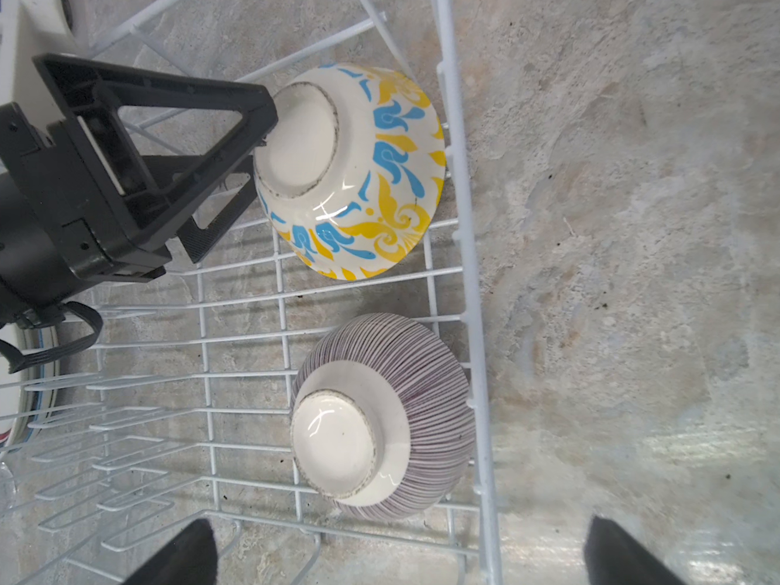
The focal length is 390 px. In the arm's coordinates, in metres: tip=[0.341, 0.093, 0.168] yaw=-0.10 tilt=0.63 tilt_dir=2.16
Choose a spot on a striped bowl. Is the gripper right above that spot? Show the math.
Striped bowl: pixel (386, 415)
Going straight down, the gripper lands at: (506, 407)
Error right in the image ≈ -0.043 m
Error up in the image ≈ 0.008 m (as if seen from straight overhead; perspective puts the point's pixel below the landing spot)
Image right, in the arm's axes = (cos(yaw), sin(yaw)) = (cos(-0.10), sin(-0.10)) = (0.995, -0.100)
Image up, in the arm's axes = (-sin(yaw), cos(yaw)) = (0.100, 0.995)
Move = error right · image right + error up · image up = -0.043 · (0.995, -0.100) + 0.008 · (0.100, 0.995) = (-0.042, 0.012) m
Target = tip + move = (0.341, 0.093) + (-0.042, 0.012) = (0.299, 0.105) m
Distance to move = √((-0.042)² + 0.012²) = 0.044 m
Lined up (within 0.02 m)? 0.044 ≥ 0.02, so no
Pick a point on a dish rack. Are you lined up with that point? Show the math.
Dish rack: pixel (468, 270)
Going straight down, the gripper lands at: (506, 407)
Error right in the image ≈ 0.009 m (as if seen from straight overhead; perspective puts the point's pixel left of the landing spot)
Error up in the image ≈ 0.064 m
Image right, in the arm's axes = (cos(yaw), sin(yaw)) = (cos(-0.10), sin(-0.10)) = (0.995, -0.100)
Image up, in the arm's axes = (-sin(yaw), cos(yaw)) = (0.100, 0.995)
Move = error right · image right + error up · image up = 0.009 · (0.995, -0.100) + 0.064 · (0.100, 0.995) = (0.015, 0.063) m
Target = tip + move = (0.341, 0.093) + (0.015, 0.063) = (0.356, 0.156) m
Distance to move = √(0.015² + 0.063²) = 0.065 m
Lined up (within 0.02 m)? 0.065 ≥ 0.02, so no
